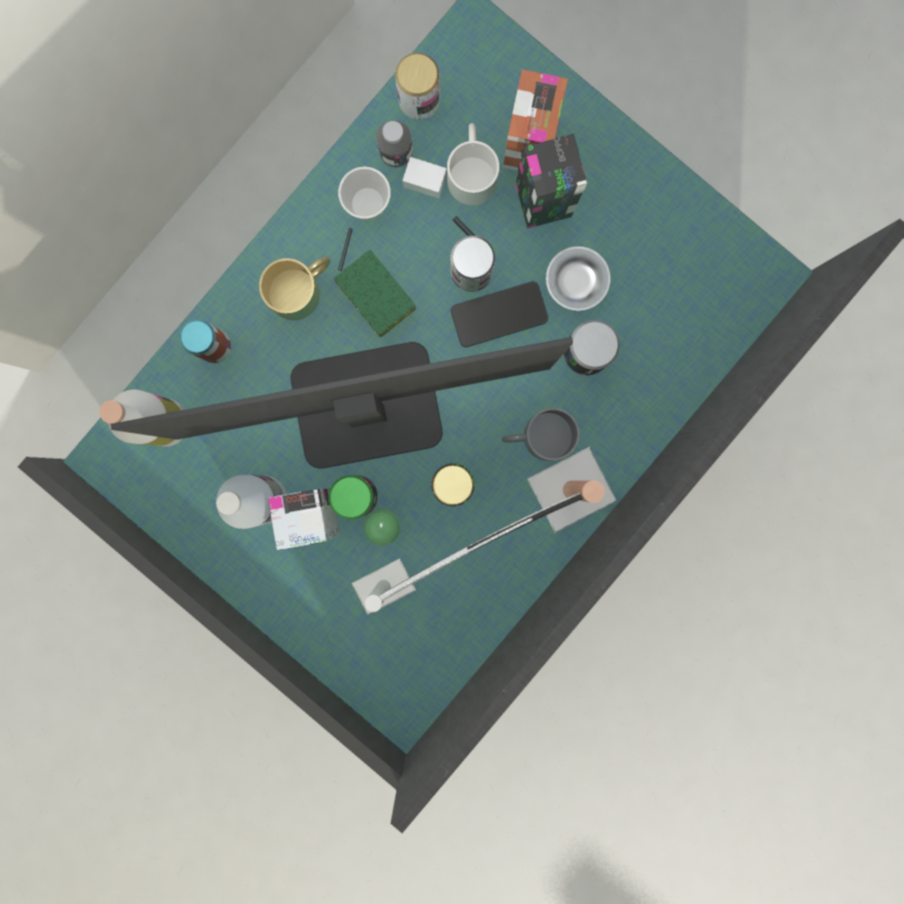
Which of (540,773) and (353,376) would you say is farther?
(540,773)

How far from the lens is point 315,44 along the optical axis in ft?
8.232

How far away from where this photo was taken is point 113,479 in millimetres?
1895

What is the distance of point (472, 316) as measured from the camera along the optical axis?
189.3 centimetres

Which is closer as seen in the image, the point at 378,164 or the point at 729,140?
the point at 378,164

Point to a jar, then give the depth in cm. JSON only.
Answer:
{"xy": [453, 484], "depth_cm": 174.1}

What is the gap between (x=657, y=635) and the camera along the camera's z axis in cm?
250.1

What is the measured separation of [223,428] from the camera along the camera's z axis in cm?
177.4

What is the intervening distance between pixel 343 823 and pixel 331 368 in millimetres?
1083

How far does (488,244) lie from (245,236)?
89.5 centimetres

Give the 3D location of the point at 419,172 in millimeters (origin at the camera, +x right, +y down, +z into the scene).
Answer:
(-51, -432, 1864)

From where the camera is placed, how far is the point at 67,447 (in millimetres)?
2509

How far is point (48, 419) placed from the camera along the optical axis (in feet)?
8.237

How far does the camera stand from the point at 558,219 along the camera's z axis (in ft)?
6.205

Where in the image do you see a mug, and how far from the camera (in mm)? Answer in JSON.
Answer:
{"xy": [472, 171], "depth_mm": 1902}

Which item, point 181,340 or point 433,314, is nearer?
point 181,340

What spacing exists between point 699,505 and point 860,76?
96.2 cm

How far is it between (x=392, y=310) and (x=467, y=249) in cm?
16.1

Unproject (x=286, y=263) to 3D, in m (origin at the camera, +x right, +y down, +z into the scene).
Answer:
(-0.253, -0.288, 1.842)
